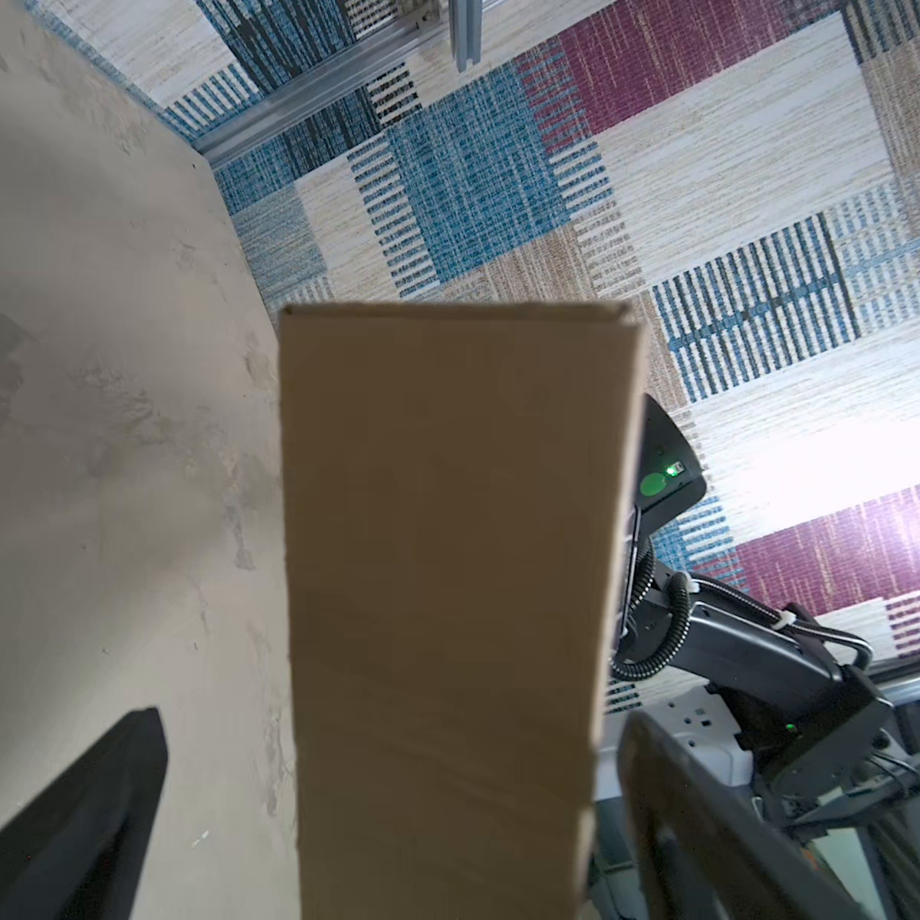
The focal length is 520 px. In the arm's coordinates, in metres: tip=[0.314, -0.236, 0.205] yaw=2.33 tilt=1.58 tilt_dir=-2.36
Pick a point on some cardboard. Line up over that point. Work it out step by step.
Cardboard: at (460, 416)
Going straight down, the gripper lands at: (315, 767)
Gap right in the picture ~ -0.048 m (measured parallel to the ground, though from here the point appears right of the landing spot)
Gap up in the picture ~ 0.003 m
Picture right, in the arm's axes = (cos(yaw), sin(yaw)) = (cos(2.33), sin(2.33)) = (-0.688, 0.725)
Picture up, in the arm's axes = (-sin(yaw), cos(yaw)) = (-0.725, -0.688)
Move = gap right * picture right + gap up * picture up = -0.048 * (-0.688, 0.725) + 0.003 * (-0.725, -0.688) = (0.031, -0.037) m
Goal = tip + move = (0.314, -0.236) + (0.031, -0.037) = (0.345, -0.273) m
Distance to move = sqrt(0.031**2 + (-0.037)**2) = 0.048 m
Lined up before moving (within 0.02 m)? 0.048 >= 0.02, so no
